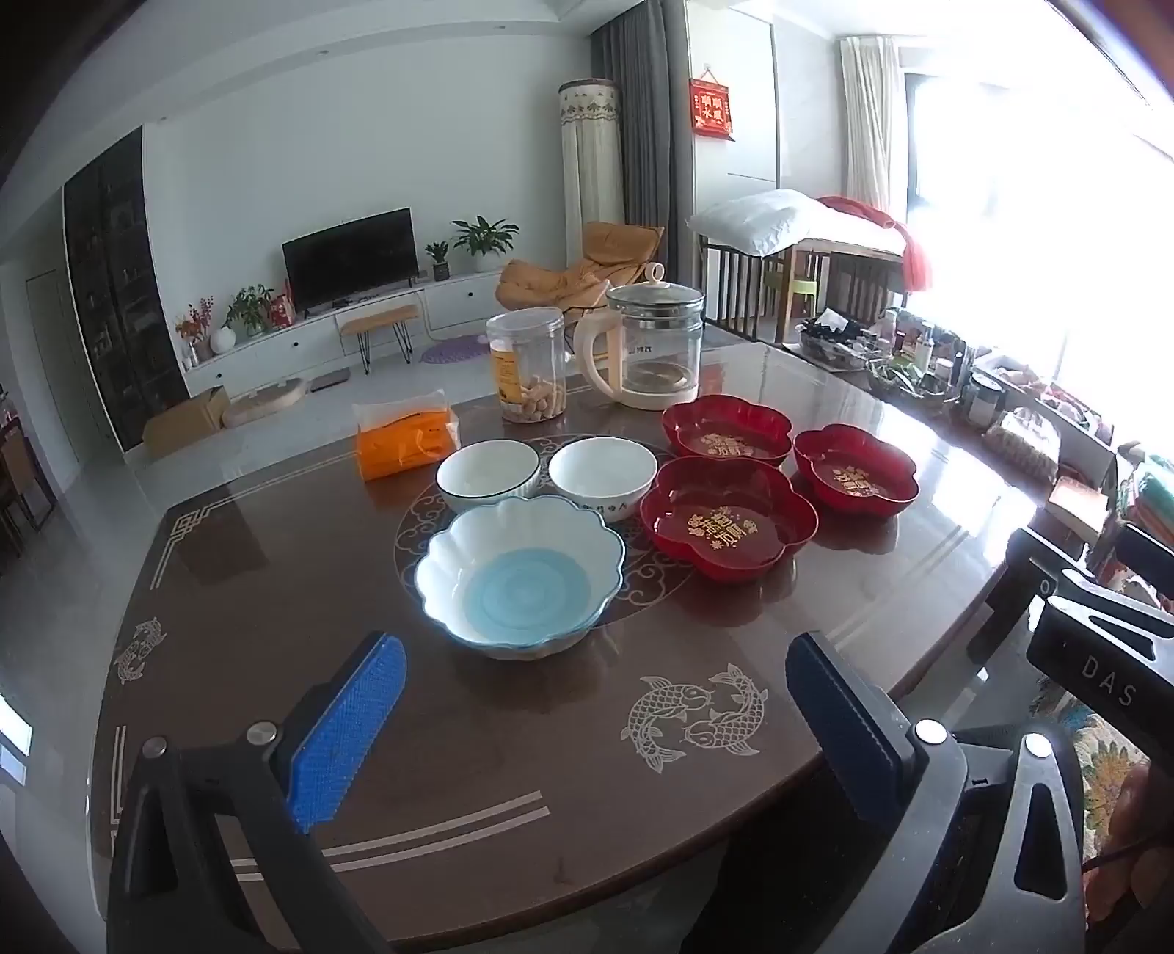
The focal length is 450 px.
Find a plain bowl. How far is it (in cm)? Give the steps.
Location: (486, 472)
Opposite edges: (437, 484), (539, 461)
Span in the image = sqrt((539 - 437)**2 + (484 - 461)**2) = 105 px
True span ~ 11.1 cm
Distance = focal length * true span / span in the image = 450 * 11.1 / 105 = 47.6 cm
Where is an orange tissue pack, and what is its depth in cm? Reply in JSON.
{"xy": [413, 432], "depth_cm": 55.8}
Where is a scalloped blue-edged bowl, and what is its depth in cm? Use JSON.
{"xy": [519, 577], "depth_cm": 40.1}
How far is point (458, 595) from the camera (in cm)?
38.0
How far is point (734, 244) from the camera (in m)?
1.71
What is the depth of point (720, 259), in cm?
223.4
